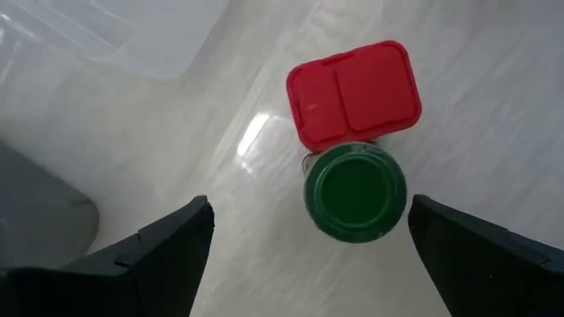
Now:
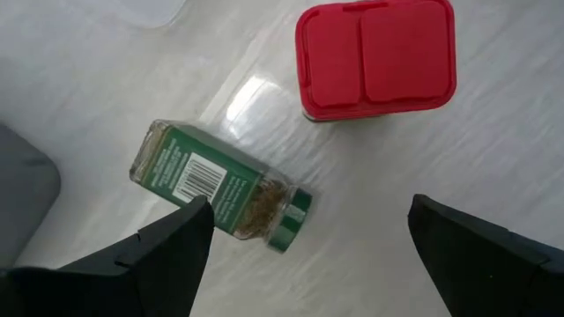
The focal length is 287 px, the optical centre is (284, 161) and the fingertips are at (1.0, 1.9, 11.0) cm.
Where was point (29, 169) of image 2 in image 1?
[71, 209]
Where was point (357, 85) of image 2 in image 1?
[342, 120]
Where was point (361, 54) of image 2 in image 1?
[341, 95]
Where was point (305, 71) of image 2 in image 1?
[298, 116]
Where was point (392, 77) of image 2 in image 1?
[368, 109]
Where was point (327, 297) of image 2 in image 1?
[344, 302]
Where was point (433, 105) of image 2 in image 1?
[406, 125]
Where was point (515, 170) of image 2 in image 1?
[501, 165]
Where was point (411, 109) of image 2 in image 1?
[389, 131]
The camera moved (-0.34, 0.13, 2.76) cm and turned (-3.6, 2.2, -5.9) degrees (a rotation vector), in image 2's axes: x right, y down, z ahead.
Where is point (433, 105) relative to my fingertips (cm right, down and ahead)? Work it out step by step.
In image 1: (406, 125)
Lens distortion: small
Without the rotation = (406, 125) rotated by (3.6, -2.2, 5.9) degrees = (398, 119)
Parallax in x = 398 − 433 = -35 px
Pixels from centre = 398 − 284 = 114 px
Depth = (focal length × move right − pixels from centre × move ahead) ÷ parallax = (287 × (-0.34) − 114 × 2.76) ÷ (-35) = (-97.58 − 314.64) ÷ (-35) = -412.22 ÷ (-35) = 11.8 cm
Right of the camera = (x − centre x) × depth ÷ focal length = (433 − 284) × 11.8 ÷ 287 = 6.1 cm
Down from the camera = (y − centre y) × depth ÷ focal length = (105 − 161) × 11.8 ÷ 287 = -2.3 cm
From the fingertips = (right, down, depth) − fingertips = (6.1, -2.3, 11.8) − (1.0, 1.9, 11.0) = (5.1, -4.2, 0.8) cm
Is that point where the fingertips would close? no
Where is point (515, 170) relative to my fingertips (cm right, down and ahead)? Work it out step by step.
In image 1: (501, 165)
Lens distortion: small
Without the rotation = (501, 165) rotated by (3.6, -2.2, 5.9) degrees = (483, 168)
Parallax in x = 483 − 515 = -32 px
Pixels from centre = 483 − 284 = 199 px
Depth = (focal length × move right − pixels from centre × move ahead) ÷ parallax = (287 × (-0.34) − 199 × 2.76) ÷ (-32) = (-97.58 − 549.24) ÷ (-32) = -646.82 ÷ (-32) = 20.2 cm
Right of the camera ≈ 16.5 cm
Down from the camera ≈ 0.6 cm
From the fingertips = (right, down, depth) − fingertips = (16.5, 0.6, 20.2) − (1.0, 1.9, 11.0) = (15.5, -1.3, 9.2) cm
Is that point where the fingertips would close? no
